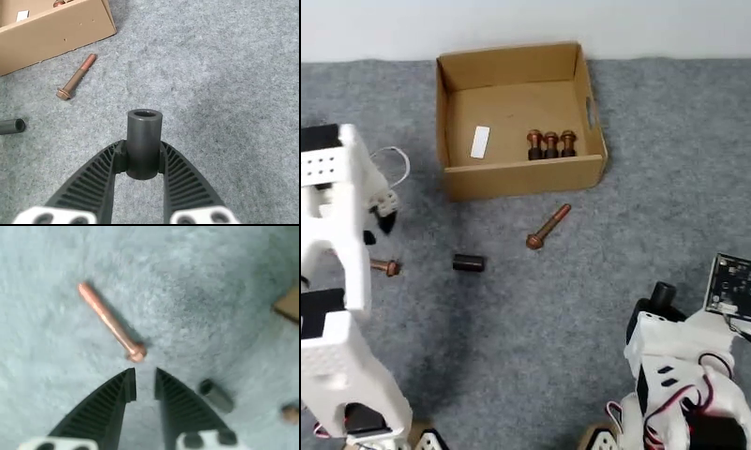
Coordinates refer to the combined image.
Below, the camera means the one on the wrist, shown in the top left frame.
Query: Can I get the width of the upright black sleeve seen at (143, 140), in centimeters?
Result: My estimate is 2.0 centimeters.
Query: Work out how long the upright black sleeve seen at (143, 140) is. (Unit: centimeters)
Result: It comes to about 4.2 centimeters.
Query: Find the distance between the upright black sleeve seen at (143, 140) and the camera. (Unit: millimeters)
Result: 118 millimeters, roughly.
